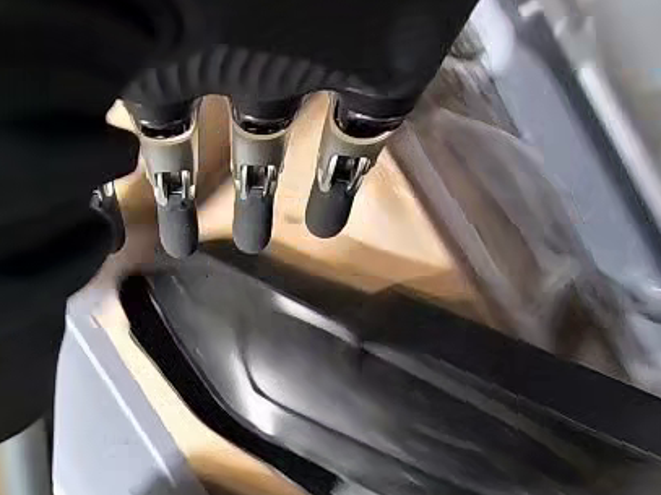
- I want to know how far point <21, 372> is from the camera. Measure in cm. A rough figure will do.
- I'd say 6cm.
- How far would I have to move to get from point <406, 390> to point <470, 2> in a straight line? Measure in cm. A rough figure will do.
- I get 20cm.
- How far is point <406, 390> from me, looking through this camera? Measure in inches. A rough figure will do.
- Approximately 10in.
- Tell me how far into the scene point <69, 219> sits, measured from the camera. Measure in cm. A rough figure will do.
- Approximately 6cm.
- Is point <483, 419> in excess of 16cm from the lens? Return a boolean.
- True
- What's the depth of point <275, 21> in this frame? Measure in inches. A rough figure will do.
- About 3in from the camera.
